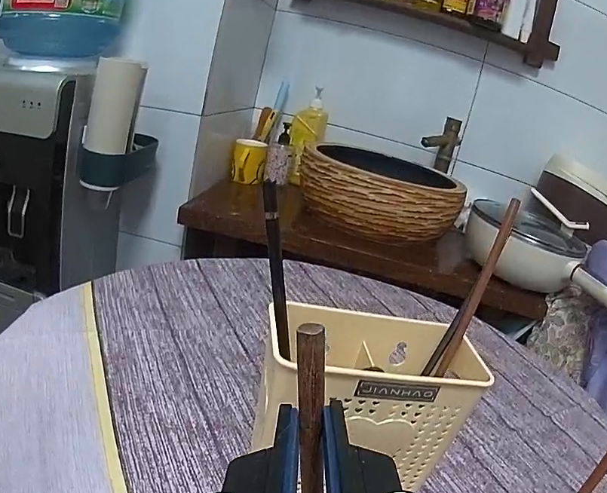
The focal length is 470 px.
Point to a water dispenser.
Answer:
[15,199]

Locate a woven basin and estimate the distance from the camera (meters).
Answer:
[381, 199], 0.876 meters

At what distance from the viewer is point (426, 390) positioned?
10.05 inches

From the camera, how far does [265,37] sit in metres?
1.161

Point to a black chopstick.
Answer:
[275, 259]

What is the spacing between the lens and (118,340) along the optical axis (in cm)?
44.9

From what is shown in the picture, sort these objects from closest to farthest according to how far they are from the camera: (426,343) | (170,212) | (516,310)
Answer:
(426,343)
(516,310)
(170,212)

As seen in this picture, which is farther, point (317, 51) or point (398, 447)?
point (317, 51)

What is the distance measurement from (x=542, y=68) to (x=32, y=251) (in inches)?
52.14

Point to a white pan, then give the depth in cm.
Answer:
[528, 244], 82.4 cm

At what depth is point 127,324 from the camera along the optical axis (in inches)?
19.07

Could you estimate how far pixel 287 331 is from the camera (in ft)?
0.935

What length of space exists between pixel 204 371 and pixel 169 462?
0.127m

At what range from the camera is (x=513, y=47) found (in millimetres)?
1067

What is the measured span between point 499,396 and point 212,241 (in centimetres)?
68.9

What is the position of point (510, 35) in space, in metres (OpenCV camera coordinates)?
(0.526, -0.562, 1.026)

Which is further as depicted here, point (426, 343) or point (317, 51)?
point (317, 51)

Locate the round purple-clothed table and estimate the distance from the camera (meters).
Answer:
(188, 365), 0.447 meters

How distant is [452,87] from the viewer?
3.850ft

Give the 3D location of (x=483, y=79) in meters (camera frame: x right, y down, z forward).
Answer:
(0.489, -0.470, 1.150)

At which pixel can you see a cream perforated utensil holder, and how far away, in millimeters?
(384, 433), 267 millimeters

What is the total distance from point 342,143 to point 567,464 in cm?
102.0

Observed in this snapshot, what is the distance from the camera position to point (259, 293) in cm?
62.9
